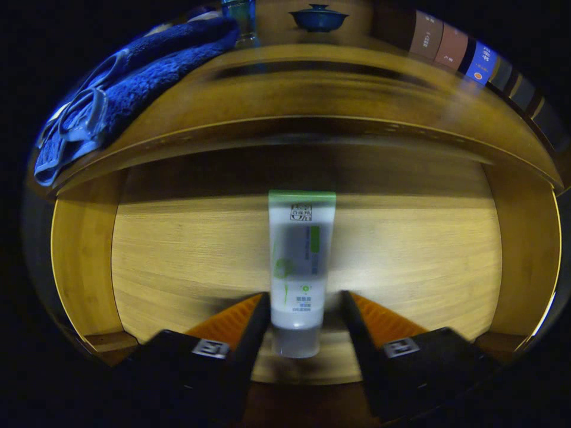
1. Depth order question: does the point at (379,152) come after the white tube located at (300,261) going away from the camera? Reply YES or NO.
YES
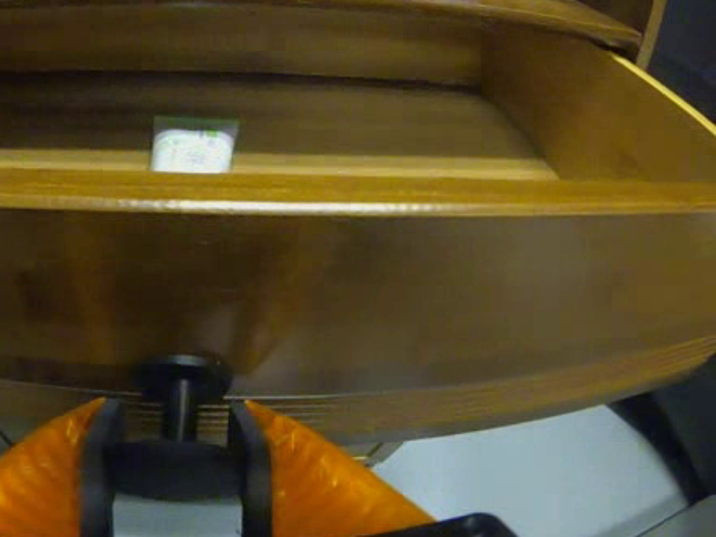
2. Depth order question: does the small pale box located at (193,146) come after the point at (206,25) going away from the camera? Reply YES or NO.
NO
